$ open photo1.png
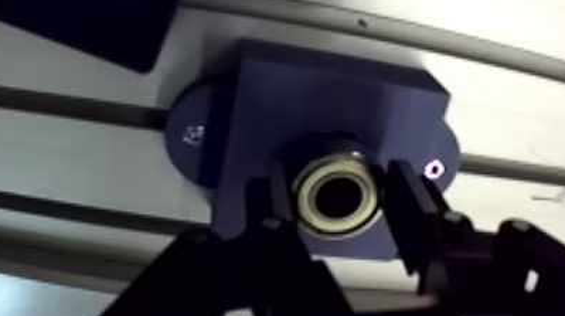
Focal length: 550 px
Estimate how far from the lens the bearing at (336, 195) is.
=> 0.18 m
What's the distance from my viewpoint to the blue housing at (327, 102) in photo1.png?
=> 0.18 m
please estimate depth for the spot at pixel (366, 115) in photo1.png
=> 0.19 m
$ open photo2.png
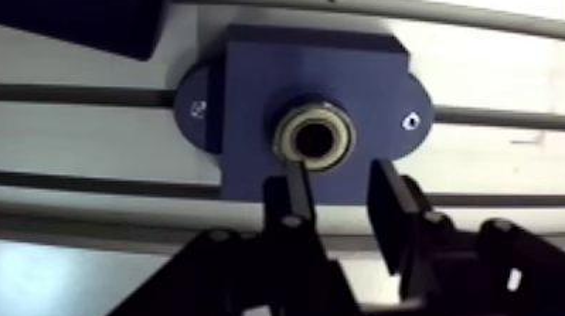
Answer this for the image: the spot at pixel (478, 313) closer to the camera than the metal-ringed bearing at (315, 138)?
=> Yes
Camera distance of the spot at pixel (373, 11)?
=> 0.23 m
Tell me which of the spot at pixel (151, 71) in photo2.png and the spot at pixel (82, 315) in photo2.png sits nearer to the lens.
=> The spot at pixel (151, 71) in photo2.png
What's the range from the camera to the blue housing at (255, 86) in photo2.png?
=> 0.22 m
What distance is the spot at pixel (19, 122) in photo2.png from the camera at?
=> 0.24 m
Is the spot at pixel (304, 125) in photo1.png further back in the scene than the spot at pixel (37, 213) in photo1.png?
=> No
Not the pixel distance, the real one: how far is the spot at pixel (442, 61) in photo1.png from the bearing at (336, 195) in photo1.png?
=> 0.07 m
